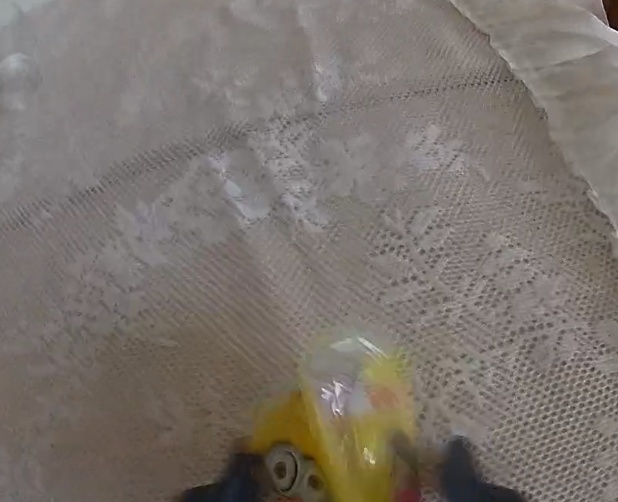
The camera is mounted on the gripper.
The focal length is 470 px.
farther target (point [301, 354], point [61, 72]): point [61, 72]
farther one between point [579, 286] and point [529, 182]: point [529, 182]
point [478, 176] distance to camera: 0.162 metres
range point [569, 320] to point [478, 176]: 0.060 metres
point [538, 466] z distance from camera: 0.110 metres
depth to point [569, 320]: 0.130 metres
